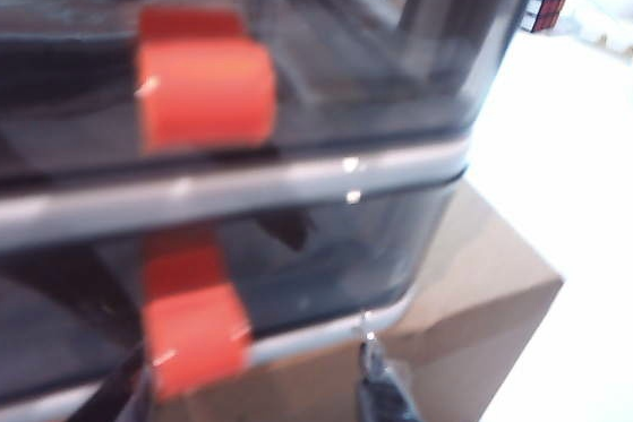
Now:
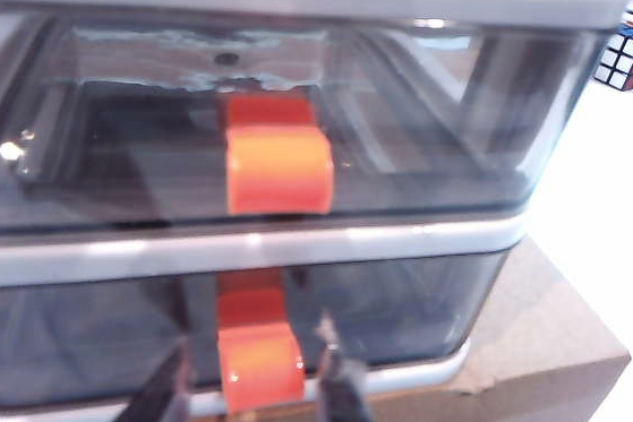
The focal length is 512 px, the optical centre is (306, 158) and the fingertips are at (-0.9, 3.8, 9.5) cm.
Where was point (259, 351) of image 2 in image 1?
[196, 322]
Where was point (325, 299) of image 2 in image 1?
[263, 255]
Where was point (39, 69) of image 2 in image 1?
out of view
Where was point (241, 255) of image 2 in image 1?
[165, 206]
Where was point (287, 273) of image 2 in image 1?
[218, 229]
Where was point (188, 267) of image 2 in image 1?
[101, 228]
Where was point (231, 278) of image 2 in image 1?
[156, 243]
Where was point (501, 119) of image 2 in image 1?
[443, 30]
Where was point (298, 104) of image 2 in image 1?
[223, 13]
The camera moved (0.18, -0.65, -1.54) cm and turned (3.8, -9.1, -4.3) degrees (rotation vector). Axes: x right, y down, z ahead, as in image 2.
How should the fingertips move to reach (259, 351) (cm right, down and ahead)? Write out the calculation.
Same point in image 1: (196, 322)
Lens distortion: small
Without the rotation = (196, 322) rotated by (-3.8, 9.1, 4.3) degrees = (264, 350)
Shift in x = 264 - 259 = 5 px, too small to triangulate
Estimated depth: about 11.1 cm
Right of the camera = (x - centre x) * depth / focal length = (259 - 306) * 11.1 / 512 = -1.0 cm
Down from the camera = (y - centre y) * depth / focal length = (351 - 158) * 11.1 / 512 = 4.2 cm
From the fingertips = (right, down, depth) - fingertips = (-1.0, 4.2, 11.1) - (-0.9, 3.8, 9.5) = (-0.1, 0.4, 1.6) cm
If I closed now, would that point be between the fingertips? maybe
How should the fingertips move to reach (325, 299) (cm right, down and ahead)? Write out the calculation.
Same point in image 1: (263, 255)
Lens distortion: small
Without the rotation = (263, 255) rotated by (-3.8, 9.1, 4.3) degrees = (336, 290)
Shift in x = 336 - 325 = 11 px
Pixels from centre = 336 - 306 = 30 px
Depth = (focal length * move right - pixels from centre * move ahead) / shift = (512 * 0.18 - 30 * (-1.54)) / 11 = (92.16 - (-46.2)) / 11 = 138.36 / 11 = 12.6 cm
Right of the camera = (x - centre x) * depth / focal length = (325 - 306) * 12.6 / 512 = 0.5 cm
Down from the camera = (y - centre y) * depth / focal length = (299 - 158) * 12.6 / 512 = 3.5 cm
From the fingertips = (right, down, depth) - fingertips = (0.5, 3.5, 12.6) - (-0.9, 3.8, 9.5) = (1.4, -0.3, 3.1) cm
If I closed now, would that point be between the fingertips? no
